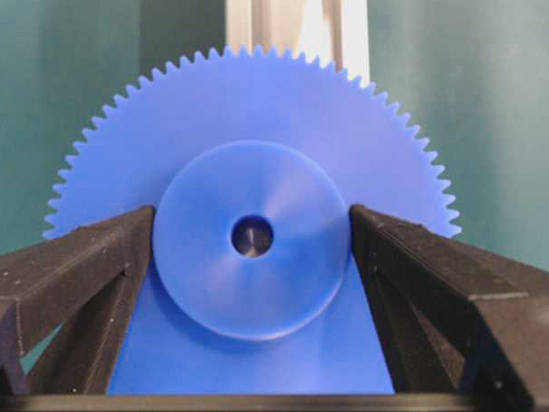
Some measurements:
Measure the point at (96, 89) to the point at (507, 280), straight line. I need it in centimeters.
Answer:
18.6 cm.
Please compute the straight-line distance between the point at (32, 105) and the point at (170, 21). I need it in centimeters.
Answer:
6.7 cm.
Camera distance of the point at (507, 280), in centimeters?
Answer:
9.8 cm.
What's the distance to the point at (415, 356) from the camera position, in centimeters?
Answer:
12.9 cm.
Give me the depth of the point at (499, 11). I need it in centimeters.
Answer:
22.8 cm.
depth of the point at (32, 105)
I need it in centimeters.
Answer:
23.3 cm.
